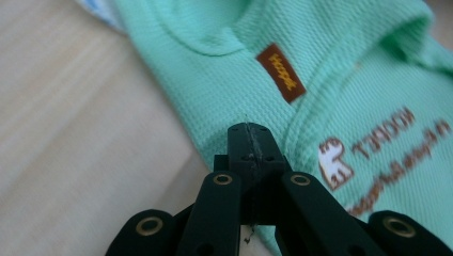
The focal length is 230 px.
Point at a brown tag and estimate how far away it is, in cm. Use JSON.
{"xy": [270, 58], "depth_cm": 13.0}
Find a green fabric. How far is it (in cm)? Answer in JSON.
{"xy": [373, 67], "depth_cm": 13.9}
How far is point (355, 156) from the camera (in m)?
0.121
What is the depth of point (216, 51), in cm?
11.9
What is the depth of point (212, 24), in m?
0.121
